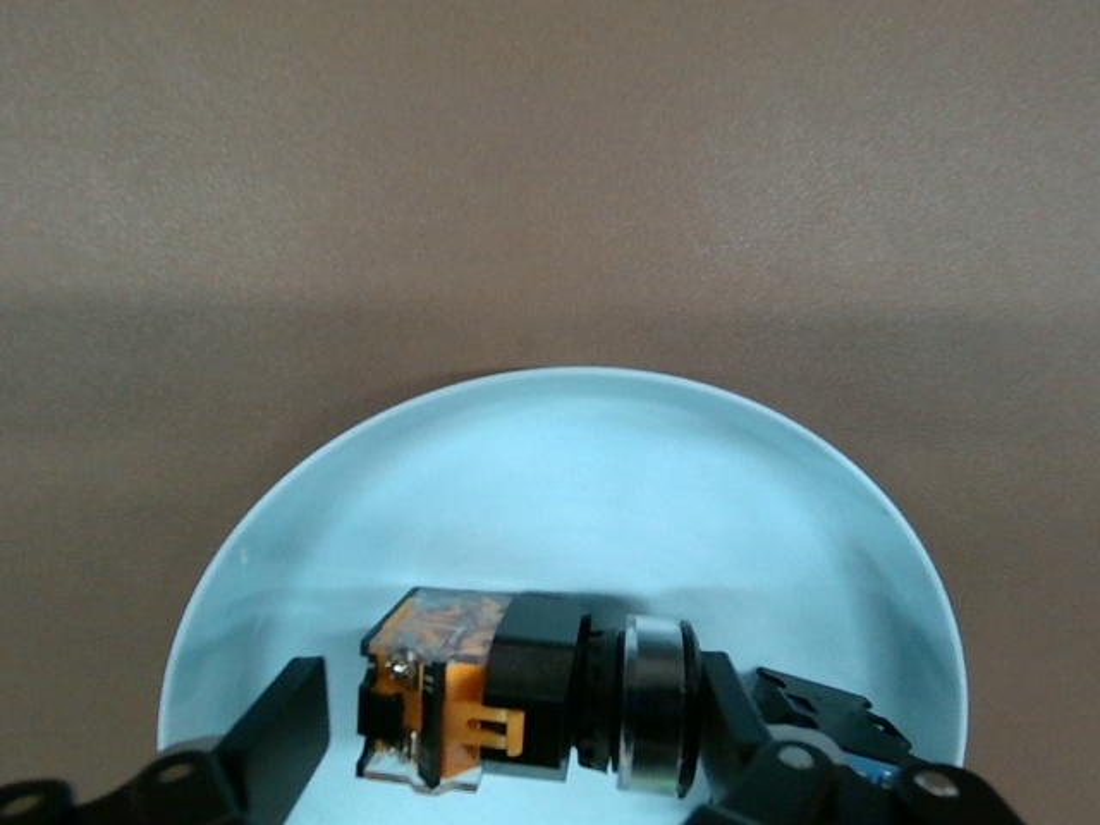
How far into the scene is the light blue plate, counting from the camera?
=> 15.8 cm
